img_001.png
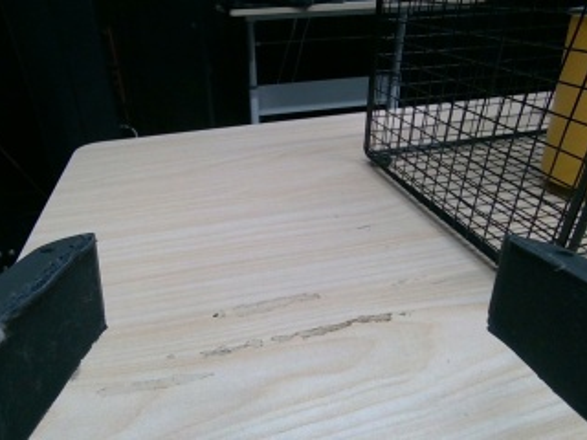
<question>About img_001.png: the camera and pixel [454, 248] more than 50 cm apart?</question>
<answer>No.</answer>
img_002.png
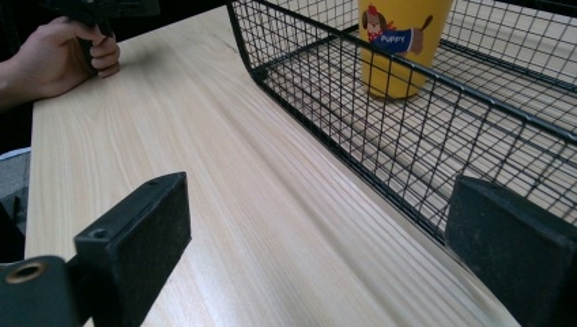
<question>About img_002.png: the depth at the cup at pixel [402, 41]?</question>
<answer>It's 23.2 cm away.</answer>
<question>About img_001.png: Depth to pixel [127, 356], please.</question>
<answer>Roughly 18.2 cm from the viewpoint.</answer>
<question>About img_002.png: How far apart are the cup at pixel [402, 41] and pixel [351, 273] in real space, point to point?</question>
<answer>About 17.8 cm.</answer>
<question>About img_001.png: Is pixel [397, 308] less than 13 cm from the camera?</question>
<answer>No.</answer>
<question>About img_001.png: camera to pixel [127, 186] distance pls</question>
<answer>Close to 34.3 cm.</answer>
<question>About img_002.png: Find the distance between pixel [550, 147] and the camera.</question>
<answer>About 21.9 cm from the camera.</answer>
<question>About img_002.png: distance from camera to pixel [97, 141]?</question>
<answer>Roughly 31.2 cm.</answer>
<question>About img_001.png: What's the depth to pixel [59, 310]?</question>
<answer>7.0 cm from the camera.</answer>
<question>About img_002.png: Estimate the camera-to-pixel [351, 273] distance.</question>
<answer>18.1 cm, roughly.</answer>
